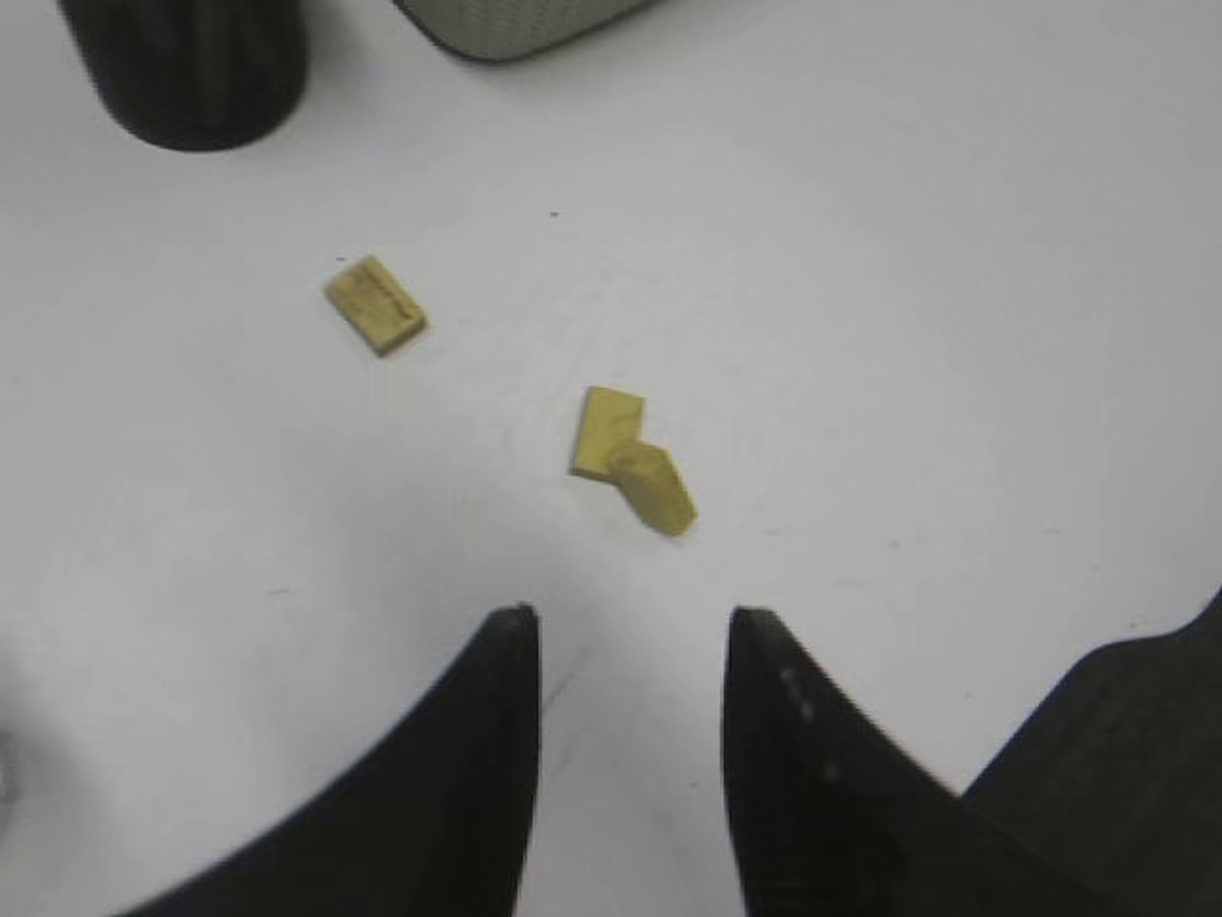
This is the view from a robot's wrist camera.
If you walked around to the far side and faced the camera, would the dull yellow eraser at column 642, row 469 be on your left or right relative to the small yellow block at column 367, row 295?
left
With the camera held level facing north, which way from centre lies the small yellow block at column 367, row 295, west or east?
west
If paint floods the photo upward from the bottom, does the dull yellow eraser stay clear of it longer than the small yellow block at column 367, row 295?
no
